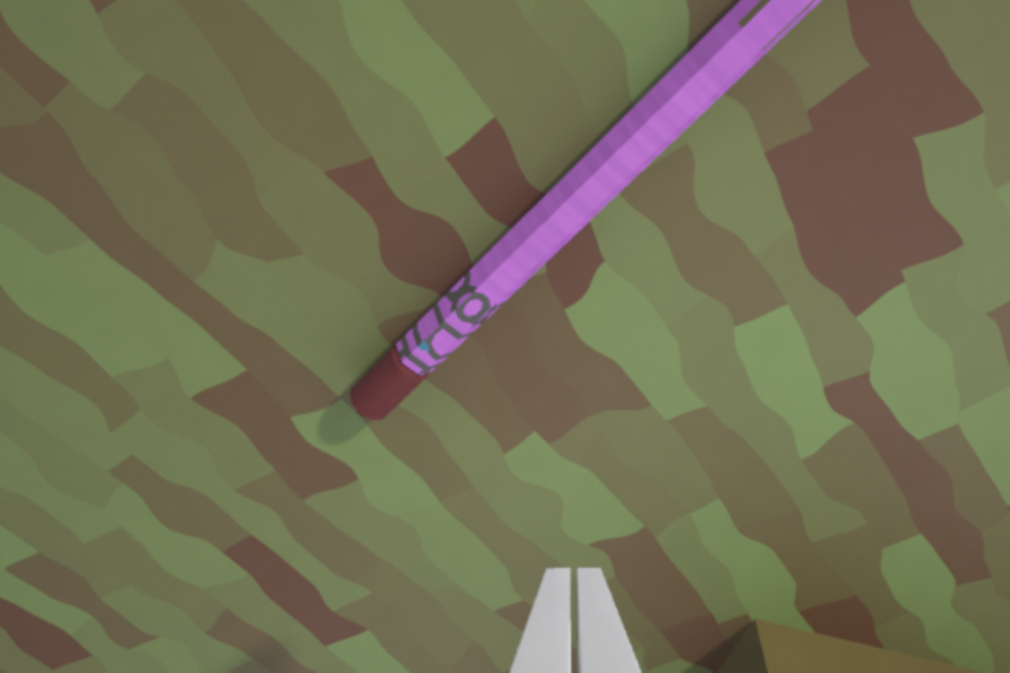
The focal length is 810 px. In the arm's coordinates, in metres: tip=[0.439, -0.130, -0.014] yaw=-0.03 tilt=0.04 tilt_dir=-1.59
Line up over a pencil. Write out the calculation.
Pencil: at (596, 181)
Where the gripper would land: (570, 375)
Gap right in the image: about 0.004 m
Gap up in the image: about 0.036 m
Image right, in the arm's axes = (cos(yaw), sin(yaw)) = (cos(-0.03), sin(-0.03)) = (1.000, -0.030)
Image up, in the arm's axes = (-sin(yaw), cos(yaw)) = (0.030, 1.000)
Move = gap right * image right + gap up * image up = 0.004 * (1.000, -0.030) + 0.036 * (0.030, 1.000) = (0.005, 0.036) m
New position = tip + move = (0.439, -0.130) + (0.005, 0.036) = (0.444, -0.094) m
Length of the move = sqrt(0.005^2 + 0.036^2) = 0.036 m
Lined up to begin with (within 0.02 m)? 0.036 >= 0.02, so no
